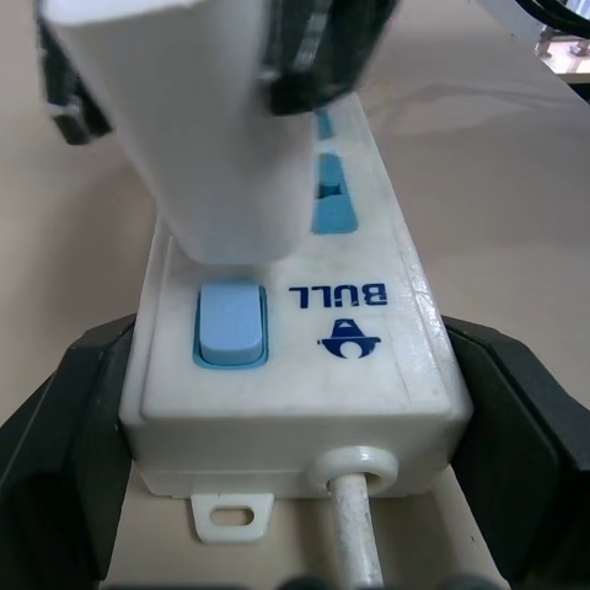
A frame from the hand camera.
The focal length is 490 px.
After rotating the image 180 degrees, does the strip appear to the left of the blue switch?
yes

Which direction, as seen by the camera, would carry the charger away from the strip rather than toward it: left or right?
left

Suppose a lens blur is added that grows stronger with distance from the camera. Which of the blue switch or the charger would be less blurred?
the charger

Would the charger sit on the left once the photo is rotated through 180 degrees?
no

